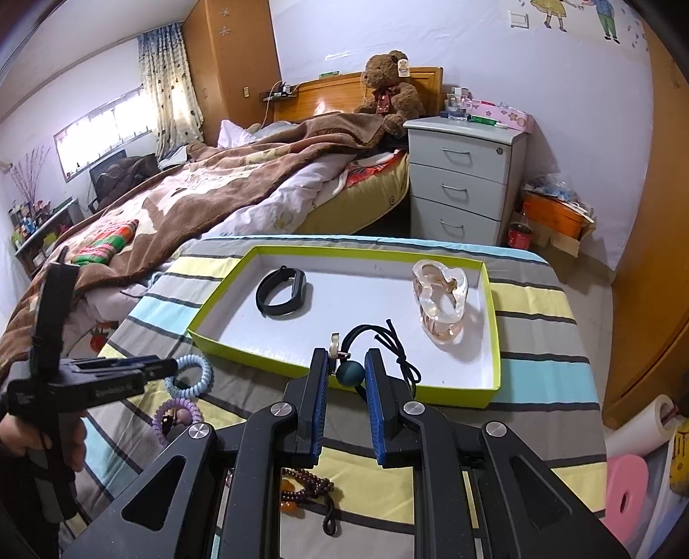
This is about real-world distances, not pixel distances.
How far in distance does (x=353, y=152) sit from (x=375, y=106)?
0.349 metres

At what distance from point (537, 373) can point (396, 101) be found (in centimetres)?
108.9

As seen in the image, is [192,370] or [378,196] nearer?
[192,370]

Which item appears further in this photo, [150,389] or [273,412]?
[150,389]

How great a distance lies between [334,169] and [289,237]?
55.0 cm

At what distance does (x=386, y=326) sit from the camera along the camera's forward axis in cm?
25.0

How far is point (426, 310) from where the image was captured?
0.215m

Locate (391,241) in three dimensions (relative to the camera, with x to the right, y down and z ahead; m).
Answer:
(0.063, -0.052, 0.359)

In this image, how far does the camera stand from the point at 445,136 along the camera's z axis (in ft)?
2.561

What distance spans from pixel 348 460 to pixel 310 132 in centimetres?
124.5

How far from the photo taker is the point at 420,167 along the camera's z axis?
0.924 meters

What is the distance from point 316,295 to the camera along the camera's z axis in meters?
0.294

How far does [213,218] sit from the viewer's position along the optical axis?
2.094 ft

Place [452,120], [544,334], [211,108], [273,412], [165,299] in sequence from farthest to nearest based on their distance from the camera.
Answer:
[211,108] → [452,120] → [165,299] → [544,334] → [273,412]

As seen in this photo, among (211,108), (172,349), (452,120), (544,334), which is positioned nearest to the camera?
(544,334)

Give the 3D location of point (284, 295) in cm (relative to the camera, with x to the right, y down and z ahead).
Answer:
(-6.8, 1.8, 29.9)

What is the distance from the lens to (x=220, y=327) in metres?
0.269

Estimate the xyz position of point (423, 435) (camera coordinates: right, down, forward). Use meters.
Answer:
(0.022, 0.043, 0.063)

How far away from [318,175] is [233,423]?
0.744m

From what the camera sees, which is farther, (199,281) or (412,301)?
(199,281)

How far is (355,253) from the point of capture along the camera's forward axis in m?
0.301

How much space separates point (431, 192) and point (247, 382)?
0.947 m

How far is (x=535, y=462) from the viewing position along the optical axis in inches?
1.74
